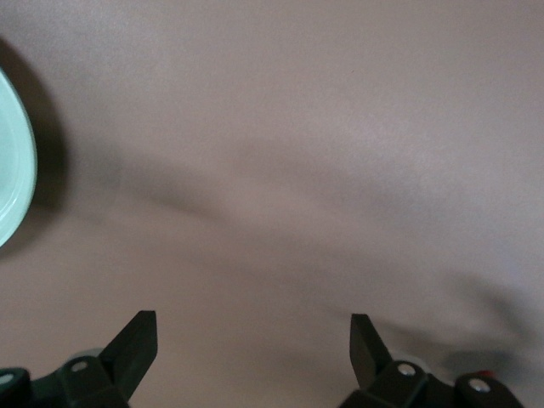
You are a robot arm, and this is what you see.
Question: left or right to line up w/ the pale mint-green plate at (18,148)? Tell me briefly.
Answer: left

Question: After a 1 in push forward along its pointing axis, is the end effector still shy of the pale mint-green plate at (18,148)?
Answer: Yes

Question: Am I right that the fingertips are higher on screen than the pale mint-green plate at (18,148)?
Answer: No.

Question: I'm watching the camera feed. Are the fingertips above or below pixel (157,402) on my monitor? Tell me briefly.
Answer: In the camera image, the fingertips are above pixel (157,402).

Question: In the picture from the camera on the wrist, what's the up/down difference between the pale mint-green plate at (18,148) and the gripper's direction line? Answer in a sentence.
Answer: Go 4 in up.

